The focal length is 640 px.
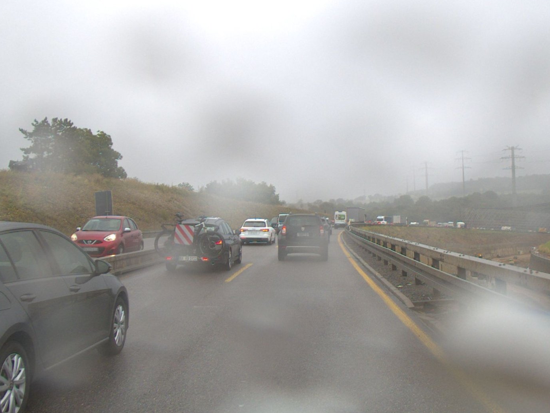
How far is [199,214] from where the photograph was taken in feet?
55.2

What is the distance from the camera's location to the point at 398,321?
9384mm

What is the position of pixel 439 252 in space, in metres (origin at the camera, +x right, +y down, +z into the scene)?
(2.82, 0.75, 10.82)

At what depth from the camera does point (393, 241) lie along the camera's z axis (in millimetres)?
17068

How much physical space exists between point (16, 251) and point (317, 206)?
1719 centimetres

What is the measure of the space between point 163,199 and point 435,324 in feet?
31.1

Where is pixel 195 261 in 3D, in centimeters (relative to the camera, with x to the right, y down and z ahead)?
(-205, 135, 1669)

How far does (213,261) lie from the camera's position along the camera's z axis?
16.8m

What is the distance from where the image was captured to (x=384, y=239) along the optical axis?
63.0ft

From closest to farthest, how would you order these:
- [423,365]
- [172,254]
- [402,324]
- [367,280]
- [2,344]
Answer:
[2,344] → [423,365] → [402,324] → [367,280] → [172,254]

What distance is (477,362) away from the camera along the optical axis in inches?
260

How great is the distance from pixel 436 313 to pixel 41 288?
7.21 metres

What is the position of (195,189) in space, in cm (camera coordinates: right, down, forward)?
(-204, -43, 1682)

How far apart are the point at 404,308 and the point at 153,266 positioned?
779cm

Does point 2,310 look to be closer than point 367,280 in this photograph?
Yes

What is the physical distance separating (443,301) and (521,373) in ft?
17.7

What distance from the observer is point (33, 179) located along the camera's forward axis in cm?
6082

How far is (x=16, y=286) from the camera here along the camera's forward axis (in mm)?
4894

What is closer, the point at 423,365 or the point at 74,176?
the point at 423,365

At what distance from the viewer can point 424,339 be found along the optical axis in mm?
7929

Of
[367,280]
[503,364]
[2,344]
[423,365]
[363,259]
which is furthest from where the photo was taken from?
[363,259]

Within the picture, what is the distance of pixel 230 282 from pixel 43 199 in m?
43.1

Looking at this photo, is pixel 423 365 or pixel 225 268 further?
pixel 225 268
